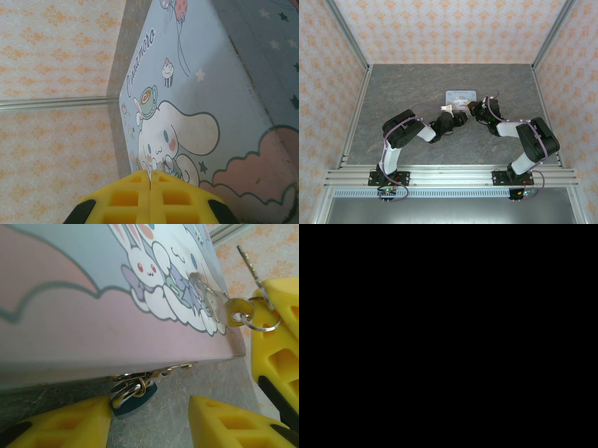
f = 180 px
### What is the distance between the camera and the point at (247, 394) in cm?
Around 40.5 cm.

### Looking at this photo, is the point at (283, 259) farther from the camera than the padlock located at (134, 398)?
Yes.

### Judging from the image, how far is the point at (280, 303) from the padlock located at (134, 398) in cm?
Around 7.2 cm.

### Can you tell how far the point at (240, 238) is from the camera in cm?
Around 58.3 cm.

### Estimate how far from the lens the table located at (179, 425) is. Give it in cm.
Around 16.7 cm.

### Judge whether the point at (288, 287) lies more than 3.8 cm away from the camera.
Yes.

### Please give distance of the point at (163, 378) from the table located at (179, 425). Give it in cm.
Around 4.5 cm.

